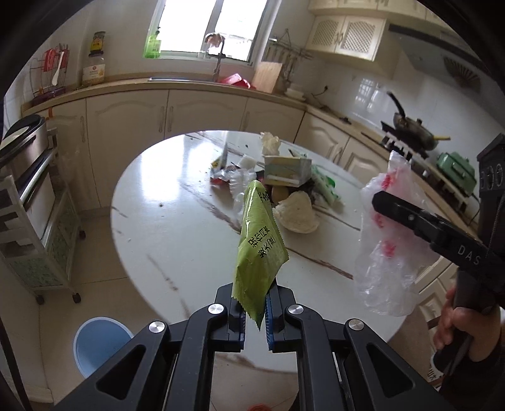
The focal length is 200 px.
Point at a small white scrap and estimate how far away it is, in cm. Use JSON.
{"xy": [295, 214], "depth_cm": 25.5}
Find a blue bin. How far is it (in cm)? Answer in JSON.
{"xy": [100, 337], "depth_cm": 39.7}
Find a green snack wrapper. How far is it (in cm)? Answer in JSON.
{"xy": [262, 250], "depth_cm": 9.8}
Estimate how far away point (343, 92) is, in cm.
140.5
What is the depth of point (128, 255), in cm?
17.1
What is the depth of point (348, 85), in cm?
133.8
